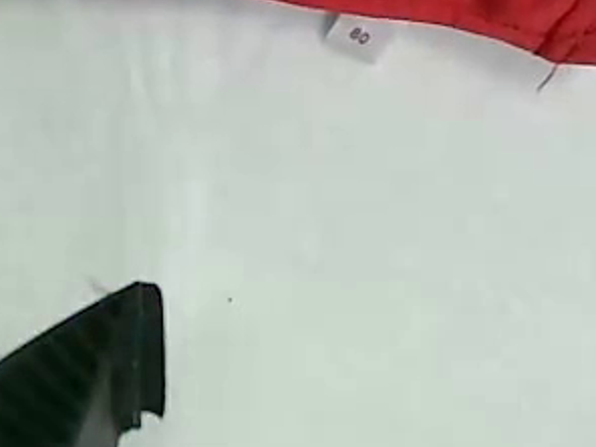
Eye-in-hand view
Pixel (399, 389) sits 0.248 m from the camera.
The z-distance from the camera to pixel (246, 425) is 0.248 m.
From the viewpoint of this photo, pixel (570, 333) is 0.246 m away.
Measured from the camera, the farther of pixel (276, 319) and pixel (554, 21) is pixel (276, 319).
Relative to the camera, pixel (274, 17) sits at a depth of 0.209 m.
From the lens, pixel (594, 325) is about 0.246 m away.
